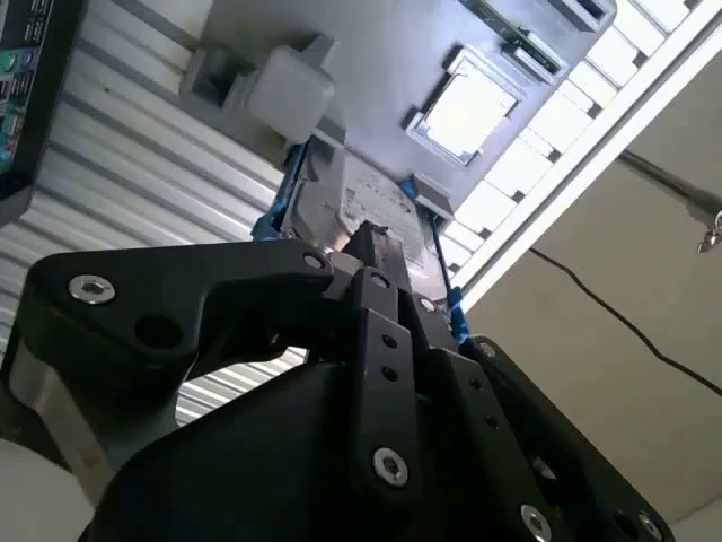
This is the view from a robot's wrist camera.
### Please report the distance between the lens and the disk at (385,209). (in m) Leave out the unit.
0.28

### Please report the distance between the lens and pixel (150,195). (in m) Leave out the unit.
0.35

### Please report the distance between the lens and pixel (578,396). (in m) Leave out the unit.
1.66

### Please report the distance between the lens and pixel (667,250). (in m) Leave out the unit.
1.31

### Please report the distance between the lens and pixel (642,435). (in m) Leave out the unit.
1.79

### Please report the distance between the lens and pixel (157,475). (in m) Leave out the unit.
0.06

